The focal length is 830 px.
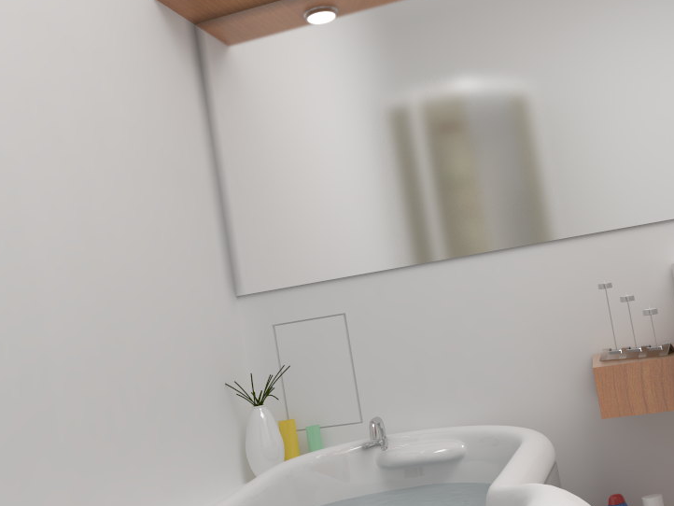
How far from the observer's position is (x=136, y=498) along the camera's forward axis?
1.89 m

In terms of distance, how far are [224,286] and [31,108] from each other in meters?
0.92

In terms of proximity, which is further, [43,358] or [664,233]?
[664,233]

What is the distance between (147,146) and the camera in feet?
7.34

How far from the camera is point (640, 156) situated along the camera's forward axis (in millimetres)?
2265

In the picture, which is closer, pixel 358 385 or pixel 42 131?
pixel 42 131

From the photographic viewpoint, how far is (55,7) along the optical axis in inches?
76.3

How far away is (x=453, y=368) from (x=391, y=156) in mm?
652

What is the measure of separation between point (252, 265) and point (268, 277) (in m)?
0.07

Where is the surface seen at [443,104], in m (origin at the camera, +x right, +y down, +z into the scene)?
(0.31, -0.44, 2.43)

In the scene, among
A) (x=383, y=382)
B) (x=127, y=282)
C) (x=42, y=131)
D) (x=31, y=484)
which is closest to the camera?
(x=31, y=484)

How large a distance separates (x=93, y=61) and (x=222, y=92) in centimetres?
63

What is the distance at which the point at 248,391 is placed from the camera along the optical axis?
8.43 feet

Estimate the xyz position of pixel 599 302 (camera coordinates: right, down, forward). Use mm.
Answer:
(732, 139, 2292)

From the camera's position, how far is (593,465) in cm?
228

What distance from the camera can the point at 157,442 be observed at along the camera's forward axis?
79.2 inches

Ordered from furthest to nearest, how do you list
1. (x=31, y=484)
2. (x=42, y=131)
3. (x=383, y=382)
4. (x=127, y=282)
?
(x=383, y=382) > (x=127, y=282) > (x=42, y=131) > (x=31, y=484)

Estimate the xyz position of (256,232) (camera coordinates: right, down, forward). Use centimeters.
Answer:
(-25, -6, 259)

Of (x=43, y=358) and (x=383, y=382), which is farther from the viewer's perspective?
(x=383, y=382)

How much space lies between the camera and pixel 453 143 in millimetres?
2420

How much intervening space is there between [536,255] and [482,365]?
0.35 m

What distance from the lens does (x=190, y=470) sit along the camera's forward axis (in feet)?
7.02

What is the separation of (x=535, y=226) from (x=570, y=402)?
506 millimetres
